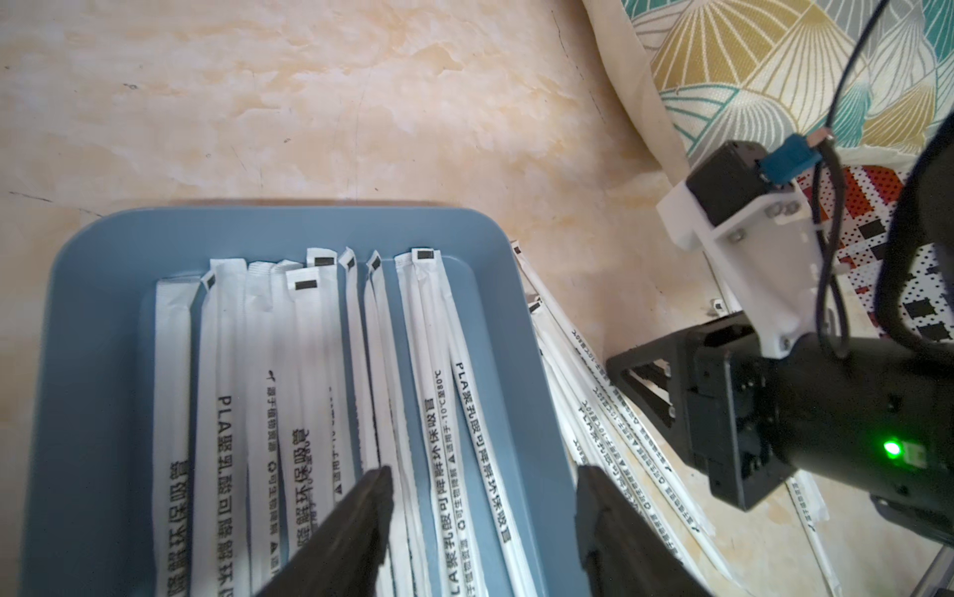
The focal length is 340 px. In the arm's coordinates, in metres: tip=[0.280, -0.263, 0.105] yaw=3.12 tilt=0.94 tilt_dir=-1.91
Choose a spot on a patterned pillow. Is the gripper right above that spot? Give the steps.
Patterned pillow: at (750, 60)
Spot straight below the gripper: (416, 470)
Error right in the picture ~ 0.174 m
Error up in the picture ~ 0.220 m
Picture right, in the arm's axes = (cos(yaw), sin(yaw)) = (cos(3.12), sin(3.12)) = (-1.000, 0.022)
Picture up, in the arm's axes = (-sin(yaw), cos(yaw)) = (-0.022, -1.000)
Move = error right * picture right + error up * picture up = 0.174 * (-1.000, 0.022) + 0.220 * (-0.022, -1.000) = (-0.179, -0.216) m
New position = tip + move = (0.280, -0.263) + (-0.179, -0.216) = (0.101, -0.479) m
Distance to move = sqrt((-0.179)**2 + (-0.216)**2) = 0.281 m
Lined up (within 0.02 m)? 0.281 >= 0.02, so no
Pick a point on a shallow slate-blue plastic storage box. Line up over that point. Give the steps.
Shallow slate-blue plastic storage box: at (87, 536)
Spot straight below the gripper: (416, 470)
Error right in the picture ~ -0.111 m
Error up in the picture ~ -0.015 m
Picture right, in the arm's axes = (cos(yaw), sin(yaw)) = (cos(3.12), sin(3.12)) = (-1.000, 0.022)
Picture up, in the arm's axes = (-sin(yaw), cos(yaw)) = (-0.022, -1.000)
Move = error right * picture right + error up * picture up = -0.111 * (-1.000, 0.022) + (-0.015) * (-0.022, -1.000) = (0.111, 0.013) m
New position = tip + move = (0.280, -0.263) + (0.111, 0.013) = (0.391, -0.250) m
Distance to move = sqrt(0.111**2 + 0.013**2) = 0.112 m
Lined up already (within 0.02 m)? 0.112 >= 0.02, so no
